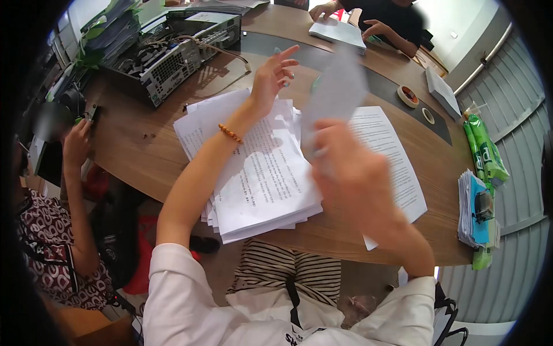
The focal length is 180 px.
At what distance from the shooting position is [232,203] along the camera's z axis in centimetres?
24.4

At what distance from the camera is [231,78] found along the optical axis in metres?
0.363

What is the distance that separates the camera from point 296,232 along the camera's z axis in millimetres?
277

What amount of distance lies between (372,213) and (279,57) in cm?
25.1

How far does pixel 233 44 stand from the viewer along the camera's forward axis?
0.400 meters

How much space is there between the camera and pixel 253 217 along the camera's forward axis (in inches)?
9.01

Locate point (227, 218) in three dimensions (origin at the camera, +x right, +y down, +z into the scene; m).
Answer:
(-0.077, 0.058, 0.228)

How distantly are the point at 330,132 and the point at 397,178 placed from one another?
0.290m

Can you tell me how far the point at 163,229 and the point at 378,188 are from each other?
9.95 inches

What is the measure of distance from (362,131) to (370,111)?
82 millimetres

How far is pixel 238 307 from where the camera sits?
348mm

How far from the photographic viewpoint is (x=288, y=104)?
324 mm

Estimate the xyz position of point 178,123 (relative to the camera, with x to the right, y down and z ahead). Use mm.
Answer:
(-169, -83, 242)

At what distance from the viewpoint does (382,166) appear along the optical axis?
0.132 m

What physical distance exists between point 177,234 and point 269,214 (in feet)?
0.416

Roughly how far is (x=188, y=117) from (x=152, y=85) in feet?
0.456

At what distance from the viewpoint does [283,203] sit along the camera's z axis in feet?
0.789

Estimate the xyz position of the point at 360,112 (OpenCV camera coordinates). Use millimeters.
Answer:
(186, -152, 383)
